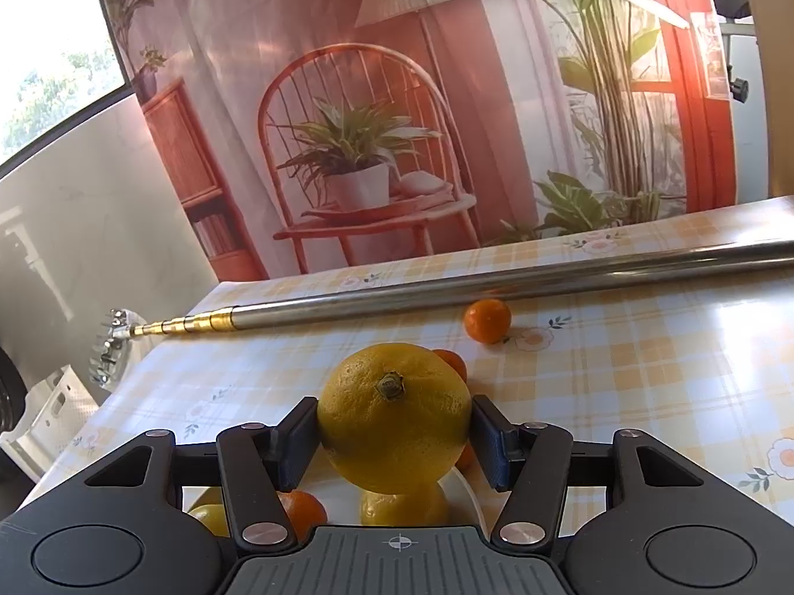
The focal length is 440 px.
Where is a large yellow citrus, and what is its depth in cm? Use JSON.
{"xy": [393, 407], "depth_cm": 11.6}
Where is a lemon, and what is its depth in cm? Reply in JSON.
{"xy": [419, 508], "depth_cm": 19.3}
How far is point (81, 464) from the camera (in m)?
0.367
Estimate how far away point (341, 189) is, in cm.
86.8
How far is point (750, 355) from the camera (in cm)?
23.1
